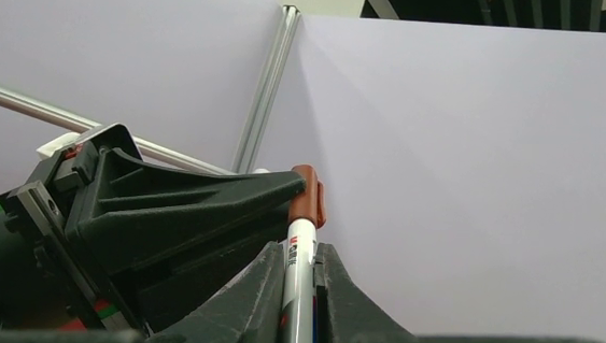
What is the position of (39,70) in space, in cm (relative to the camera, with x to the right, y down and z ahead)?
(-35.8, -13.7, 64.6)

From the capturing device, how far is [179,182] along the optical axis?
0.679 ft

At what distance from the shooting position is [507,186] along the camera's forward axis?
742 mm

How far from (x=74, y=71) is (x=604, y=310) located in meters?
0.835

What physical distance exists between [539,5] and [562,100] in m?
2.098

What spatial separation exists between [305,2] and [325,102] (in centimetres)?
57.7

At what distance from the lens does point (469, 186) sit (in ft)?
2.543

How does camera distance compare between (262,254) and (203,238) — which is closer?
(262,254)

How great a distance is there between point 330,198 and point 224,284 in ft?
2.418

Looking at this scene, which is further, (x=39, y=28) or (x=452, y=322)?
(x=452, y=322)

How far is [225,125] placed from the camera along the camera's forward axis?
951mm

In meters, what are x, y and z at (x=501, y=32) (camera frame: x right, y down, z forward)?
(0.344, -0.240, 0.800)

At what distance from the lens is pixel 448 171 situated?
0.801 meters

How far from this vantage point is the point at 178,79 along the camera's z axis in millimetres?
834

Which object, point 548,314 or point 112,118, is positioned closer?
point 548,314

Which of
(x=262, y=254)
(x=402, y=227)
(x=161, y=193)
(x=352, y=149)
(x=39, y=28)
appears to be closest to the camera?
(x=262, y=254)

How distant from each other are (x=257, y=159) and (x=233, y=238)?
85.8 cm

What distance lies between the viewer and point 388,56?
0.910 metres

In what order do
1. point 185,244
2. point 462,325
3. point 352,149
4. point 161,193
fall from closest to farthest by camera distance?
point 185,244, point 161,193, point 462,325, point 352,149

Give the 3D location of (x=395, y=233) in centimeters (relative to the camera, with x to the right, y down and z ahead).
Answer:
(16.7, 11.3, 82.5)

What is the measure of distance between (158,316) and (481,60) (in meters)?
0.773

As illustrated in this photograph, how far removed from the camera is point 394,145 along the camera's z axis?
0.866 m

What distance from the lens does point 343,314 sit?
0.086 metres
